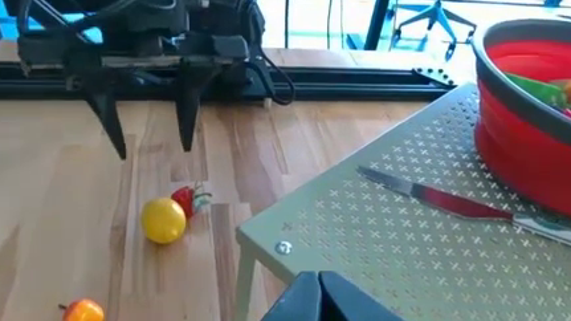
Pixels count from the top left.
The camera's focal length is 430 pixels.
**If the camera pans left, will the lemon drift toward the middle of the frame? Answer in JSON.**
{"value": "yes"}

**If the lemon were pushed directly toward the centre of the photo, which way would it move in the image, left or right? Answer in JSON.**
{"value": "right"}

